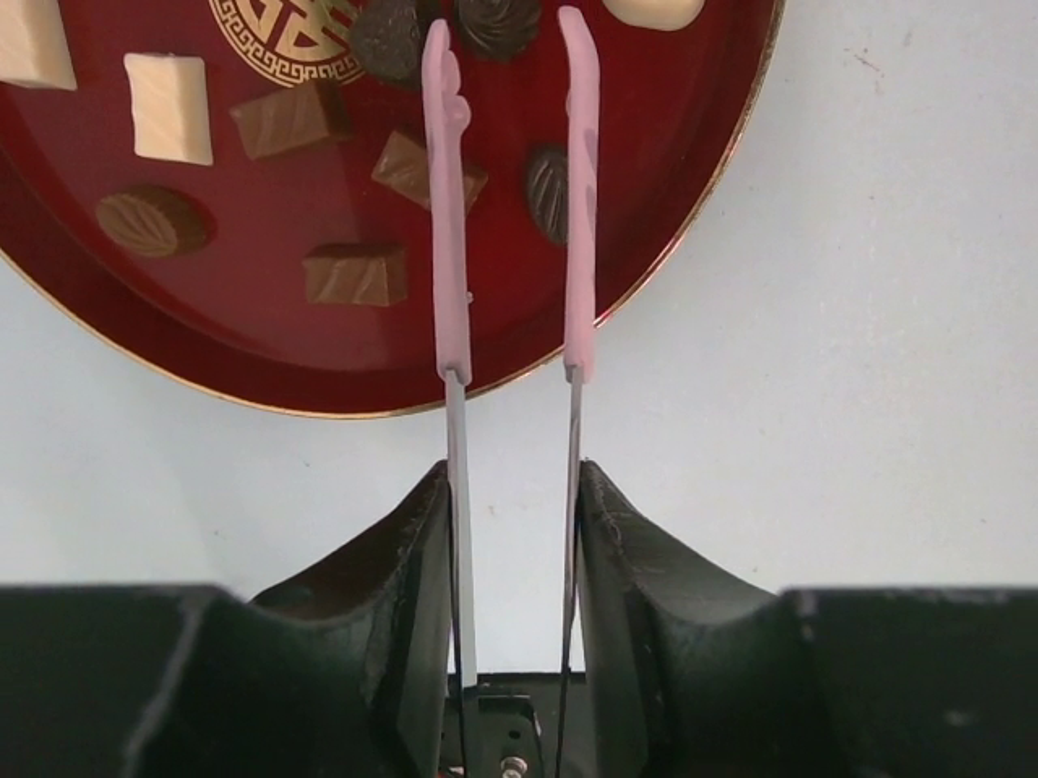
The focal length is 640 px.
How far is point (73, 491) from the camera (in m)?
0.31
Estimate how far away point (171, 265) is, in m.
0.25
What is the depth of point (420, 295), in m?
0.24
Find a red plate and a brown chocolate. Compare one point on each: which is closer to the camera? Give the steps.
Red plate: pixel (218, 316), depth ≈ 26.0 cm
Brown chocolate: pixel (300, 117), depth ≈ 21.0 cm
Compare the depths: 21.0 < 26.0
Closer to the camera: brown chocolate
